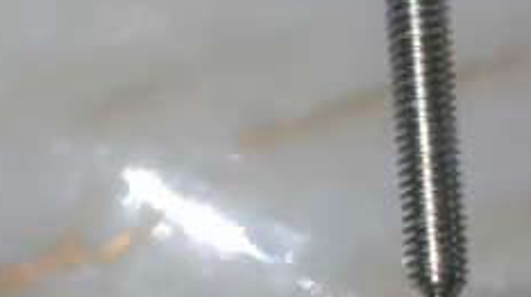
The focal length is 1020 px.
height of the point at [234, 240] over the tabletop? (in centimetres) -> Approximately 0.0cm
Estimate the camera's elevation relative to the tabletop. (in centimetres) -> Approximately 27.8cm
